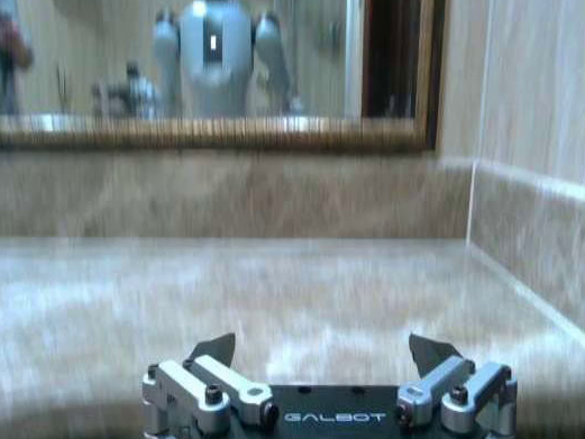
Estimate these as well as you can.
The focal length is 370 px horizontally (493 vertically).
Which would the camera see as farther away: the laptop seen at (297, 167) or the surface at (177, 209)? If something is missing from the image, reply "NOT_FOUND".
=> NOT_FOUND
Point to the countertop, then give the depth in inches. If something is missing from the image, reply "NOT_FOUND".
=> (279, 296), 20.4in
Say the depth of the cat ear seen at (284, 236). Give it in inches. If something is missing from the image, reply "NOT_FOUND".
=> NOT_FOUND
How far away from the viewer does the surface at (519, 142) sit? Give it in inches.
=> 23.0
